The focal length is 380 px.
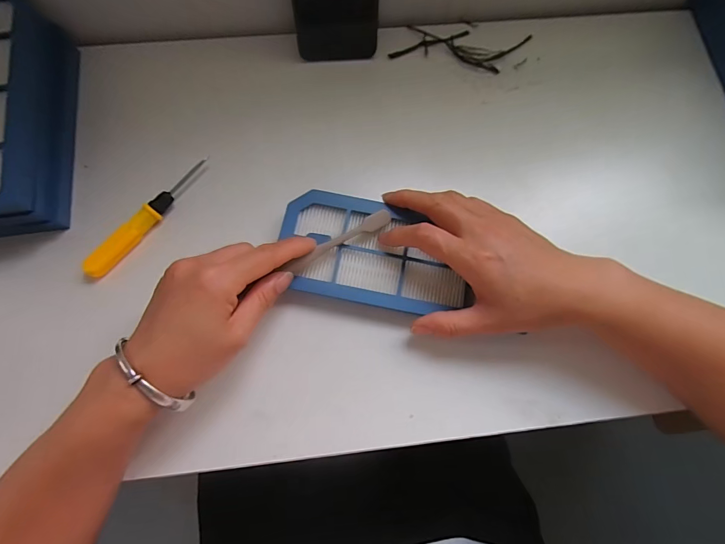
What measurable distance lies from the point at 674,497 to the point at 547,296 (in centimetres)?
33.3

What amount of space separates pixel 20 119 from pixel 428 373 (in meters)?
0.381

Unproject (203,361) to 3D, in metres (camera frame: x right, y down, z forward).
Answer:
(-0.102, 0.057, 0.244)

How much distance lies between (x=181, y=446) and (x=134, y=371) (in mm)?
92

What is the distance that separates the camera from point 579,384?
0.306 metres

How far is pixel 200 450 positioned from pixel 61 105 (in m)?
0.320

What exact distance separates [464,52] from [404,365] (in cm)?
31.3

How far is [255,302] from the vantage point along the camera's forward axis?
268mm

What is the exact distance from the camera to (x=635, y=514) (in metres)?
0.436

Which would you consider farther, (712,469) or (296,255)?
(712,469)

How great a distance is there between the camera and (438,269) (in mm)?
312

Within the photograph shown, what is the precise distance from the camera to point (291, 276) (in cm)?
29.0

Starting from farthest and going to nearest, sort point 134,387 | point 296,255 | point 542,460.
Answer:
1. point 542,460
2. point 296,255
3. point 134,387

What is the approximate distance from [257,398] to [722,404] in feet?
1.101

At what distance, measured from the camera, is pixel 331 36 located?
362mm

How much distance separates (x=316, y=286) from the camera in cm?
30.5

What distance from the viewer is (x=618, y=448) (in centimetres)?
46.1

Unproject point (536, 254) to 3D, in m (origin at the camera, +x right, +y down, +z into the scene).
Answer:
(0.124, -0.013, 0.272)

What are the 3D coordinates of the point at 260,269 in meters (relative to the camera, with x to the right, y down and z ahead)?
(-0.070, -0.002, 0.262)

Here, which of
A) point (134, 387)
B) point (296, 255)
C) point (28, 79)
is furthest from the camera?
point (28, 79)

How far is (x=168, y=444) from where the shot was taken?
0.285 m

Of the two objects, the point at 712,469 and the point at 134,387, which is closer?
the point at 134,387
